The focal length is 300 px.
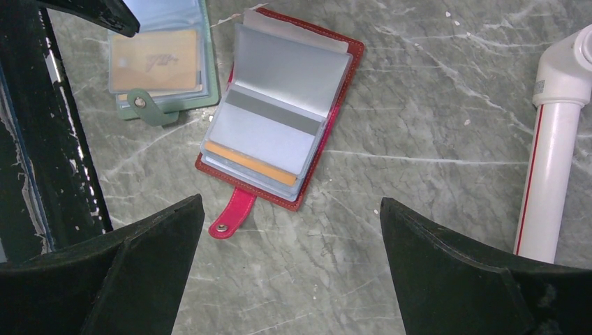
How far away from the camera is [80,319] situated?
0.07m

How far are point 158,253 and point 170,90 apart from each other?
0.22 meters

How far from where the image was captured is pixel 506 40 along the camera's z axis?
0.820 feet

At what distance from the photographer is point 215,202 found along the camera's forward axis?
286 mm

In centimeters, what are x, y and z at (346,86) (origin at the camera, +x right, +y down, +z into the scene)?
(3.9, -6.8, 26.0)

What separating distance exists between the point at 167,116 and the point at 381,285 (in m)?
0.24

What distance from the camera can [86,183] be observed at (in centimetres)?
30.4

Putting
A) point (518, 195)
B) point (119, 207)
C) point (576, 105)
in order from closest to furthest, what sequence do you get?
point (576, 105)
point (518, 195)
point (119, 207)

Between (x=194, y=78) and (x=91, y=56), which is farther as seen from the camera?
(x=91, y=56)

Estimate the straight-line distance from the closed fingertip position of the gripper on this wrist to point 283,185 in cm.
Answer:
10.8

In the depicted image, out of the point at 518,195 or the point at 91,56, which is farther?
the point at 91,56

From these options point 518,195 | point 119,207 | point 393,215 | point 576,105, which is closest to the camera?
point 393,215

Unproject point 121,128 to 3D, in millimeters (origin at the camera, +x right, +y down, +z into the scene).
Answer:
(-178, -37, 298)

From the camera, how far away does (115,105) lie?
299 mm

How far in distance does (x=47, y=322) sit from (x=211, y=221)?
0.751 feet

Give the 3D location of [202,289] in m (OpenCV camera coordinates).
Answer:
(-0.094, 0.118, 0.288)

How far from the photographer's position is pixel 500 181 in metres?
0.25

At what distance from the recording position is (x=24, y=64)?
310mm

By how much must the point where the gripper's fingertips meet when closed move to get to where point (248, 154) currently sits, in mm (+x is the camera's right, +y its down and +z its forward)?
(-39, -28, 109)

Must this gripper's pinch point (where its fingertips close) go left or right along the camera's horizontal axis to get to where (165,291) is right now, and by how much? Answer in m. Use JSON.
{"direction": "left", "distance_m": 0.044}

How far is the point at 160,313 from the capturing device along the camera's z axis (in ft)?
0.35

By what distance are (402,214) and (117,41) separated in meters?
0.30

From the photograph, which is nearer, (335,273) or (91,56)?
(335,273)

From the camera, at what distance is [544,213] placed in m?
0.22

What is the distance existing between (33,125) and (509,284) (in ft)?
1.35

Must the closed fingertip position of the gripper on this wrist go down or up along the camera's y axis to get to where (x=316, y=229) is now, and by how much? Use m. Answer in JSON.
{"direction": "down", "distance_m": 0.038}

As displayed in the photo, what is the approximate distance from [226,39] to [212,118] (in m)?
0.08
